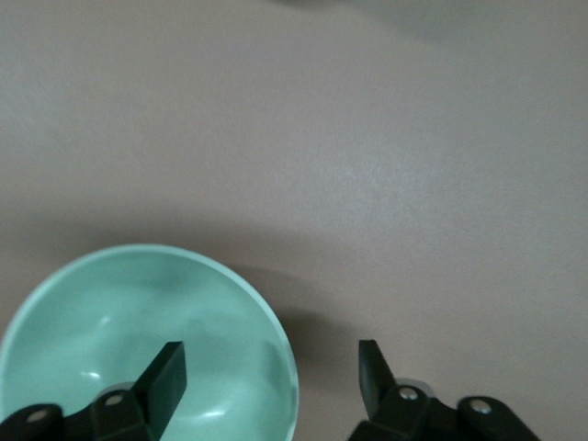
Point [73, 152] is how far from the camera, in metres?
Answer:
Approximately 0.206 m
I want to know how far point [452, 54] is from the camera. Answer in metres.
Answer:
Approximately 0.207 m
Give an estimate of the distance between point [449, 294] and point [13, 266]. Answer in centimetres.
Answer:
Approximately 25.9 cm
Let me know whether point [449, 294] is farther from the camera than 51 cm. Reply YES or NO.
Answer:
NO
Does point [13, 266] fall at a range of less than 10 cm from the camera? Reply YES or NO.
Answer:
NO
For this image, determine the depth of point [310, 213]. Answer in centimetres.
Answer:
Approximately 20.8 cm
